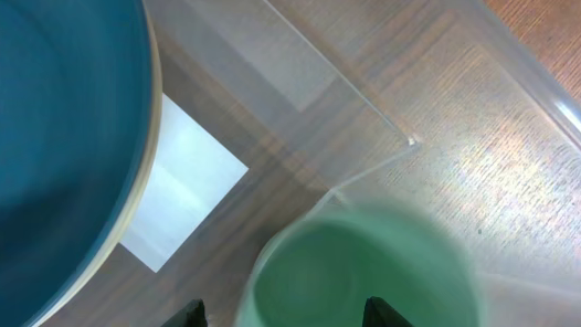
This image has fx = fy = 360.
Prompt: Please tell me how far I should go up or down in the tool frame to center on the blue bowl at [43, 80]. Answer in centimetres. No need to be exact.
Response: Measured in the wrist cam image, the blue bowl's vertical distance from the end effector's aim line is 5 cm up.

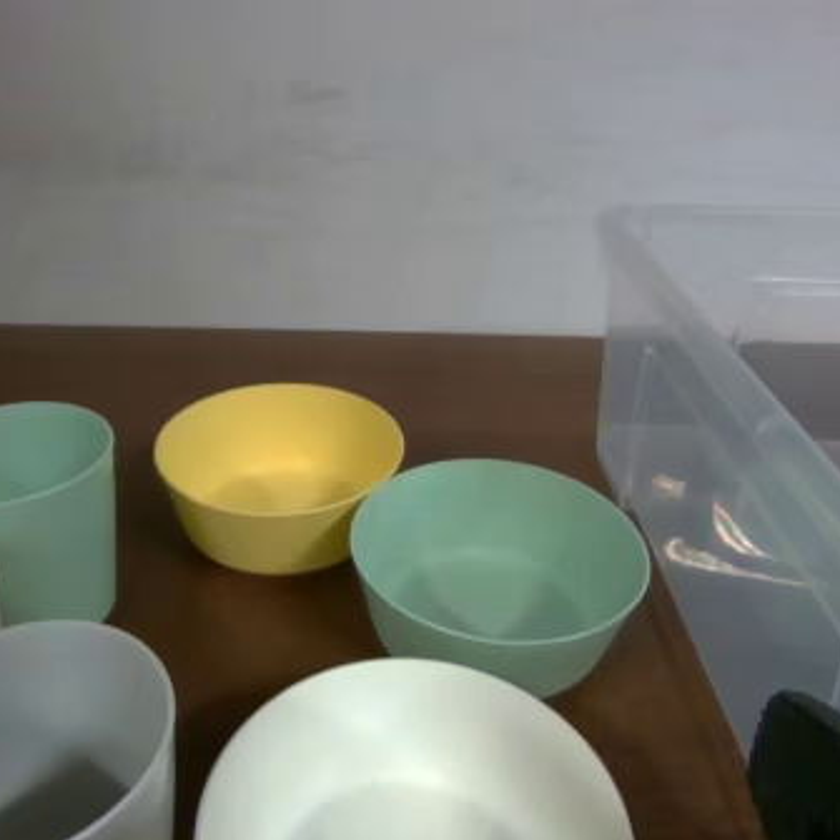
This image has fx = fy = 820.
Prompt: Please tell me how far I should go up or down in the tool frame to center on the white bowl at [407, 788]. Answer in centimetres. No need to be exact.
Response: Measured in the wrist cam image, the white bowl at [407, 788]'s vertical distance from the end effector's aim line is 15 cm down.

